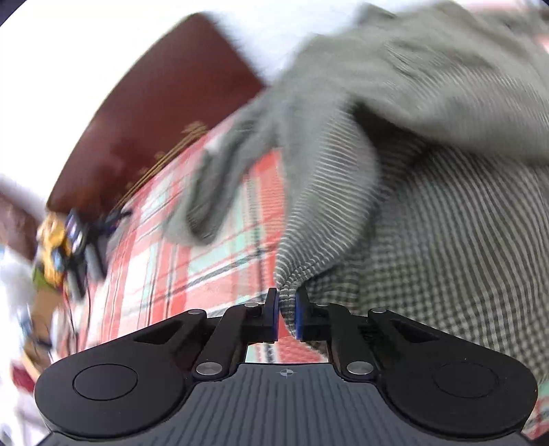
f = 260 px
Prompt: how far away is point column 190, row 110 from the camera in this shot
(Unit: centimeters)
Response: 48.8 cm

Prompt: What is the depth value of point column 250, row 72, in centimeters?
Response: 44.6 cm

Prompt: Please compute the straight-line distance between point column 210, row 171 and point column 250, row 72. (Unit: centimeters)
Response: 27.5 cm

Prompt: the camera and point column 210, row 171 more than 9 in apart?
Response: yes

